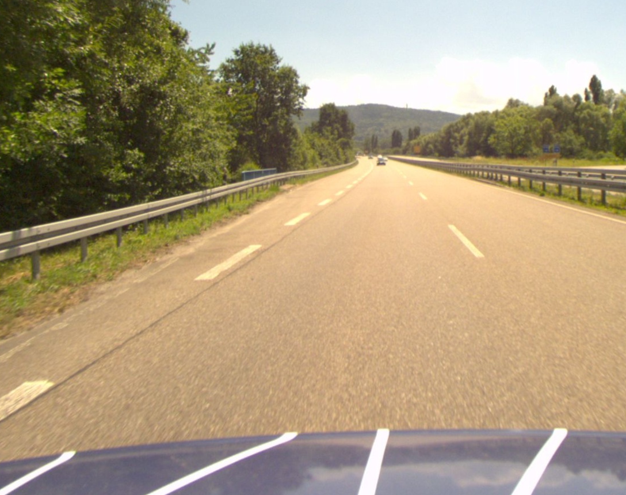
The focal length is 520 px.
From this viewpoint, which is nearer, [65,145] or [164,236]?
[65,145]

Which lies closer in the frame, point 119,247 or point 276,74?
point 119,247

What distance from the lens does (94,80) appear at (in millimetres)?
10426

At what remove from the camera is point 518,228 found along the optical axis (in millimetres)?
11246

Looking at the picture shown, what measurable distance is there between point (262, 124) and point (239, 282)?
3919cm

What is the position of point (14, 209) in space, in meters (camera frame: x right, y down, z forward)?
(-5.10, -0.73, 9.95)

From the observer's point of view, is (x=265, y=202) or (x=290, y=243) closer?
(x=290, y=243)

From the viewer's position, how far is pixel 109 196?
42.8 ft

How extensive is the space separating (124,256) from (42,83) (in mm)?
3157

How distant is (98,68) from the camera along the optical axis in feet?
40.2

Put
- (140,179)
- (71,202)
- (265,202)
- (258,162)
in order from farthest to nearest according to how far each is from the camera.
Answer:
(258,162) > (265,202) > (140,179) > (71,202)

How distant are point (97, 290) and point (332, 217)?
27.9ft

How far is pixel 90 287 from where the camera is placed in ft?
24.9

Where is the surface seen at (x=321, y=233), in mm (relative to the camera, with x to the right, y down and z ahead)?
(273, -360, 12194)

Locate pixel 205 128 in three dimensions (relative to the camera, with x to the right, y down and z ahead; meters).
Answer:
(-3.19, -3.68, 16.29)

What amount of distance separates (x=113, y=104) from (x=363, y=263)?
794 centimetres

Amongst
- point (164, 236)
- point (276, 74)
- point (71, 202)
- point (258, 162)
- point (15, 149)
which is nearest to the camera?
point (15, 149)

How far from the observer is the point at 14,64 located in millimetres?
7515

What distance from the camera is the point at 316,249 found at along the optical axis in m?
10.0

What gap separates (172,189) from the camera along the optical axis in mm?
15986

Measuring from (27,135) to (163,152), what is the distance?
5863mm

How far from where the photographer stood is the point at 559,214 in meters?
13.1

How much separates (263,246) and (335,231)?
2225 millimetres
